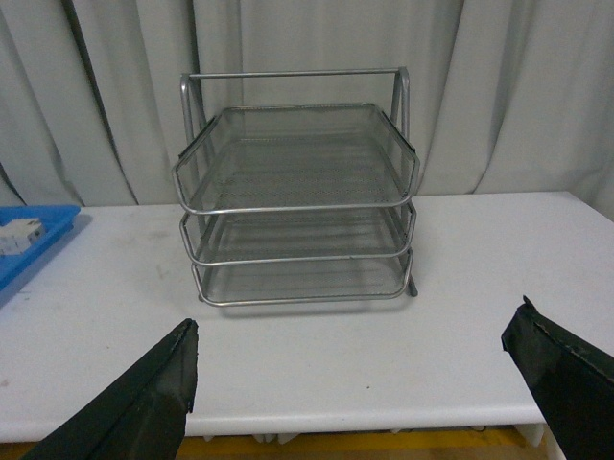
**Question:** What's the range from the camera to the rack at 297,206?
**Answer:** 389mm

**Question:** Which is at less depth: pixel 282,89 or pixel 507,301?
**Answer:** pixel 507,301

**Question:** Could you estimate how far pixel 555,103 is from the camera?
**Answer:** 643mm

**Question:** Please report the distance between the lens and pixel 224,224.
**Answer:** 650mm

